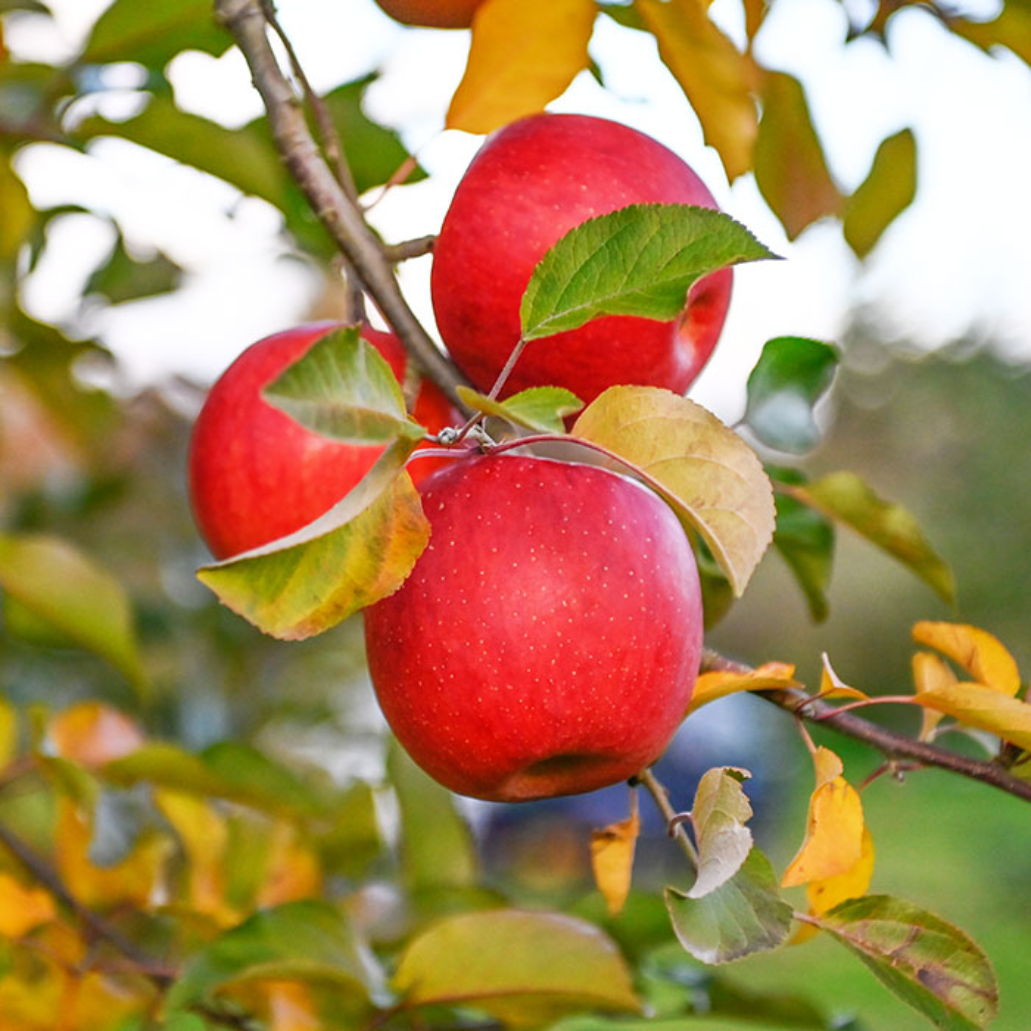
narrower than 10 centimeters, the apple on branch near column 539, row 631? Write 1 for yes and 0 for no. 1
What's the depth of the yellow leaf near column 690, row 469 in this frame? approximately 43.0 centimeters
